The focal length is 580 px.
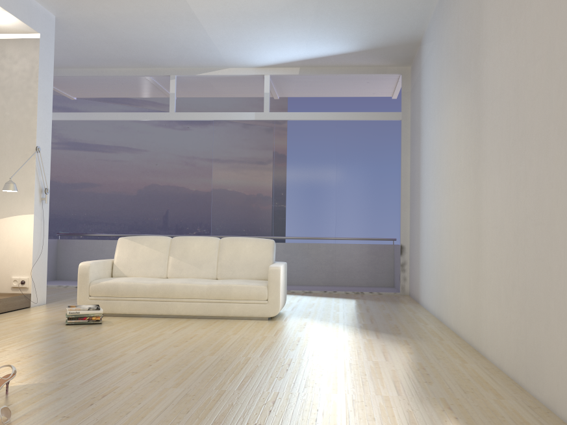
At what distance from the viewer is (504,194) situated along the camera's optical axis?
12.2 ft

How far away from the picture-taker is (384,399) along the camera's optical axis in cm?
304

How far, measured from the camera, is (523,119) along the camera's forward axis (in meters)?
3.37

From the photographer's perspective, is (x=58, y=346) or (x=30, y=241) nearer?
(x=58, y=346)

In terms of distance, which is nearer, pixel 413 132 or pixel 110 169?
pixel 413 132

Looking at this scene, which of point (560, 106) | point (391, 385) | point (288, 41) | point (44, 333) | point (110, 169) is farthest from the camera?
point (110, 169)

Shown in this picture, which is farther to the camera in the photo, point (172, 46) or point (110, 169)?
point (110, 169)

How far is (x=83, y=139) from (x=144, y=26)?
6.54m

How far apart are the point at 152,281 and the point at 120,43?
3.86 m

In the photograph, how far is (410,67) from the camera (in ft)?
29.6

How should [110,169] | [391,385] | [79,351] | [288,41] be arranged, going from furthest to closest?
[110,169] > [288,41] > [79,351] > [391,385]

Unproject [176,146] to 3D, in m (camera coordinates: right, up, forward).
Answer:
(-2.71, 1.69, 14.74)

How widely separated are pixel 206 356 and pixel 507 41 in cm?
295

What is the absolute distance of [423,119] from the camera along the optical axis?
24.8 ft

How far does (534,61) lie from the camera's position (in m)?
3.19

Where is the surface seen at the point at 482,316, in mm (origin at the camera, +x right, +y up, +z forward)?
(1491, -784, 4278)

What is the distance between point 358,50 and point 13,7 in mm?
4486

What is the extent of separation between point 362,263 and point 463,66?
4457 mm

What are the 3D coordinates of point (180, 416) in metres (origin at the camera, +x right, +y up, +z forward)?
(-0.48, -0.96, 2.73)

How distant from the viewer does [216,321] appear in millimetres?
5828

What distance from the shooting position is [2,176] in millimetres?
6880

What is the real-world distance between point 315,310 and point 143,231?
27.3ft

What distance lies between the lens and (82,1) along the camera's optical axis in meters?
6.81
